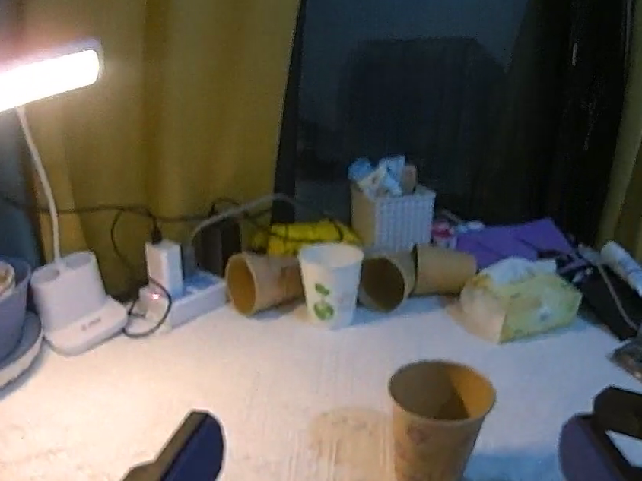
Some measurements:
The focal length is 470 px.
**For the white paper cup at (329,265) and the brown paper cup at (439,402) to be equally far from the camera by moving only the white paper cup at (329,265), should the white paper cup at (329,265) go toward the camera or away from the camera?**
Toward the camera.

**Which sits closer to the frame's left border: the brown paper cup at (439,402) or the desk lamp at (80,316)?**
The desk lamp.

**After turning the printed photo 360 degrees, which side of the brown paper cup at (439,402) is the desk lamp at (80,316) on, left or right?**
Left.

**If you spun the picture half a turn, which of the brown paper cup at (439,402) or the desk lamp at (80,316) would sit higher in the frame?**
The brown paper cup.

